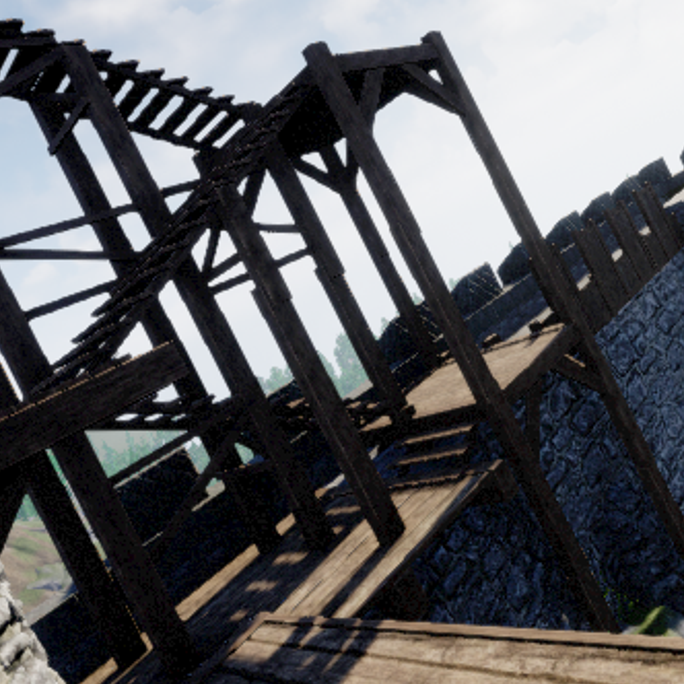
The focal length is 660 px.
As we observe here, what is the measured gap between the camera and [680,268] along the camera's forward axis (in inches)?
688

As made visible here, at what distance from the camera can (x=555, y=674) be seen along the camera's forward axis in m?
4.93

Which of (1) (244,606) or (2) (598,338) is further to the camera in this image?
(2) (598,338)

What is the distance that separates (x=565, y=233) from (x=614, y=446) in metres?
9.98

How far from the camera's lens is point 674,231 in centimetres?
1764

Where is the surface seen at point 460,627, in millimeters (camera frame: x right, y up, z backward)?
(1082, -2433, -6080)

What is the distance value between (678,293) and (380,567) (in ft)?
42.1

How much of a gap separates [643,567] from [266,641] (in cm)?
783

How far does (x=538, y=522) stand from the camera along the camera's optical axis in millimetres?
11238

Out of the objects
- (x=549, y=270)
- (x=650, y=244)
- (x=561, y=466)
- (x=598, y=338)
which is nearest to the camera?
(x=549, y=270)

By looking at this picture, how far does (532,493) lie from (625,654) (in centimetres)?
556

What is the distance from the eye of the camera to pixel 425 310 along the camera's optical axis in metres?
16.6

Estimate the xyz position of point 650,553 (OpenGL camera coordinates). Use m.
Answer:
(5.91, -3.99, -12.49)

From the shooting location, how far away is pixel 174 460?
12403mm

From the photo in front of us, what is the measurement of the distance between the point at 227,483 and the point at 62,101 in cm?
642

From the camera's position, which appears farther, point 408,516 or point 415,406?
point 415,406

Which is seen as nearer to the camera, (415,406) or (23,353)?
(23,353)

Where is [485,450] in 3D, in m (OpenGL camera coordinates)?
(2.49, -1.79, -11.37)

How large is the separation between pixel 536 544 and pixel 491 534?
1.47 metres

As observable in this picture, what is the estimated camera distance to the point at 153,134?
11918 millimetres

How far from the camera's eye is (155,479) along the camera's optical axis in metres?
12.2

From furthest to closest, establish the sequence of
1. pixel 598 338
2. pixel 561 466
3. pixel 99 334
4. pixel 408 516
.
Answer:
pixel 598 338, pixel 561 466, pixel 408 516, pixel 99 334

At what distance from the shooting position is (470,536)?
962 centimetres
